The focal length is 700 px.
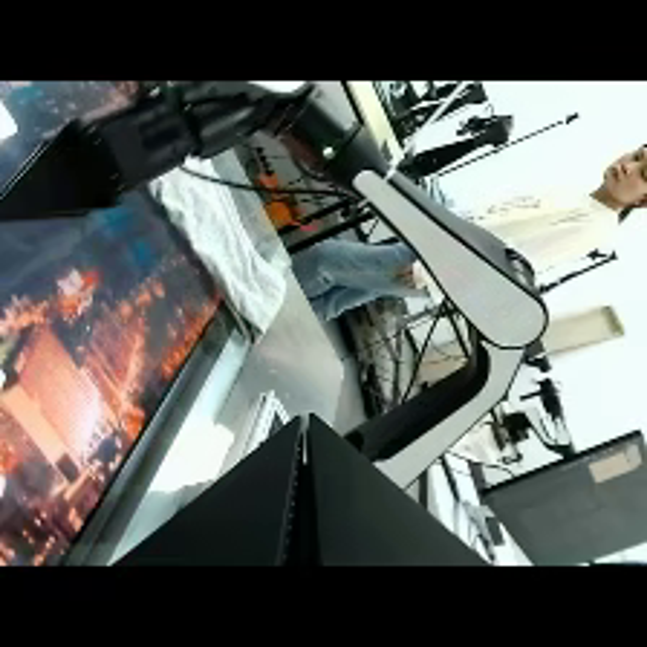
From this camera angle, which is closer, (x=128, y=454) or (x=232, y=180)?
(x=128, y=454)

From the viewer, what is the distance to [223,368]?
859mm

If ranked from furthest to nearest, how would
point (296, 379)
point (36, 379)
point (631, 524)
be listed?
point (631, 524) → point (296, 379) → point (36, 379)

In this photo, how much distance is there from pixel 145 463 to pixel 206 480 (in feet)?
0.328

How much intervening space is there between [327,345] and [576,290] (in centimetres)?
394.8

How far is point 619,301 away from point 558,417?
6.827 ft

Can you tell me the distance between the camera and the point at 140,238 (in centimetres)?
78.2

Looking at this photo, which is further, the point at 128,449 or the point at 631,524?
the point at 631,524

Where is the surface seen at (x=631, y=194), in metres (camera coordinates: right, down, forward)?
(0.988, -0.419, 2.078)

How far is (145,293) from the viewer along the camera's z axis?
0.756 metres

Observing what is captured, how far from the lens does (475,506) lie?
6.243ft

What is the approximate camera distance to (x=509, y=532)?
1.684 m

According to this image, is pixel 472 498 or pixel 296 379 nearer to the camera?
pixel 296 379

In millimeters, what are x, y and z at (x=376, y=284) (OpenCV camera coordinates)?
(244, -162, 2251)

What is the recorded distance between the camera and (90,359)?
0.633 m

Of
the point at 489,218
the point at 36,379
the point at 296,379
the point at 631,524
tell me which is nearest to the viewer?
the point at 36,379

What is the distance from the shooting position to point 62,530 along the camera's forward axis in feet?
1.748

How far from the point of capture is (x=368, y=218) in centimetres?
262.1

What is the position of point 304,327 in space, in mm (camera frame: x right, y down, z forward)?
(5, -11, 1177)

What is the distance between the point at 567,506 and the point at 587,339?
334.6 centimetres

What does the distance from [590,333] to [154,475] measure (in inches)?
178.97

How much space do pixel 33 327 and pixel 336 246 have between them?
1727 mm

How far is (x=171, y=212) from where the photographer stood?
2.786 feet
